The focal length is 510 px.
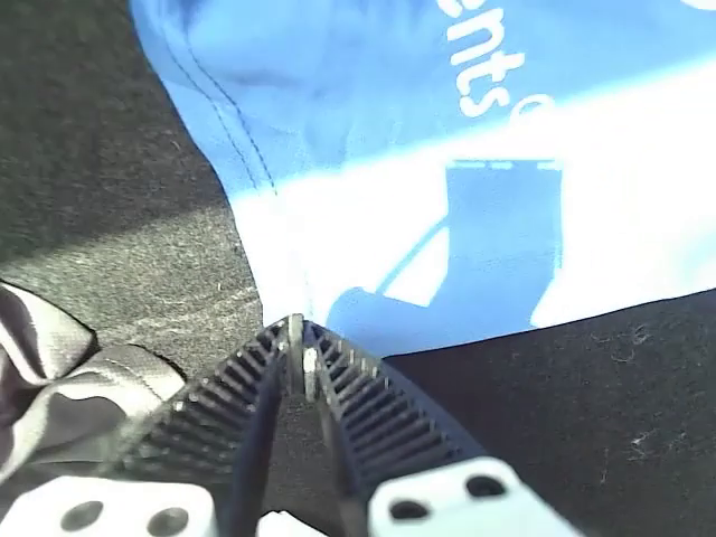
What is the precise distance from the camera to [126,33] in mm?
142

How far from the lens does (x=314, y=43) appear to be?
0.138m

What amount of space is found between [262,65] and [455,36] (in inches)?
2.10

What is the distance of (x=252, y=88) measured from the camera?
14.3 cm

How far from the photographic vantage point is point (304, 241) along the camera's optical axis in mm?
158

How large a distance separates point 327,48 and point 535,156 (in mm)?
68

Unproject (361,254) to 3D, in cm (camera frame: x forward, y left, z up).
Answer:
(16.0, -0.5, 0.2)

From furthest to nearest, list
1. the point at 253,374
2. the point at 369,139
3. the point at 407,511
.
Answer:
the point at 369,139
the point at 253,374
the point at 407,511

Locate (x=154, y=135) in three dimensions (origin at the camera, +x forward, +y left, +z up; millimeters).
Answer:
(152, 57, 37)

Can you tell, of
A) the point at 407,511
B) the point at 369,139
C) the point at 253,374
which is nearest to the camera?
the point at 407,511

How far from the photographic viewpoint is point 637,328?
189mm

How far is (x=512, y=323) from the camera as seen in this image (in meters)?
0.171

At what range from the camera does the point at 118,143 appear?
15.2 cm

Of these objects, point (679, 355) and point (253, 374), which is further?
point (679, 355)

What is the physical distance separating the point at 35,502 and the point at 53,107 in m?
0.118

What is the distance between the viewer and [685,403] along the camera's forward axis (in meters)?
0.206

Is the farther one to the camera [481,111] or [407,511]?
[481,111]

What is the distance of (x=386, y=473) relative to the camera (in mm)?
83

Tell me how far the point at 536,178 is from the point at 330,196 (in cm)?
6.2

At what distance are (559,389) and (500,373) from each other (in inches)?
1.02

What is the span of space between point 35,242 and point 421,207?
12.3 cm

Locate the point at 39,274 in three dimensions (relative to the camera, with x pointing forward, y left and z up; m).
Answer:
(0.167, 0.100, -0.005)

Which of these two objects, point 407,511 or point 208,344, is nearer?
point 407,511
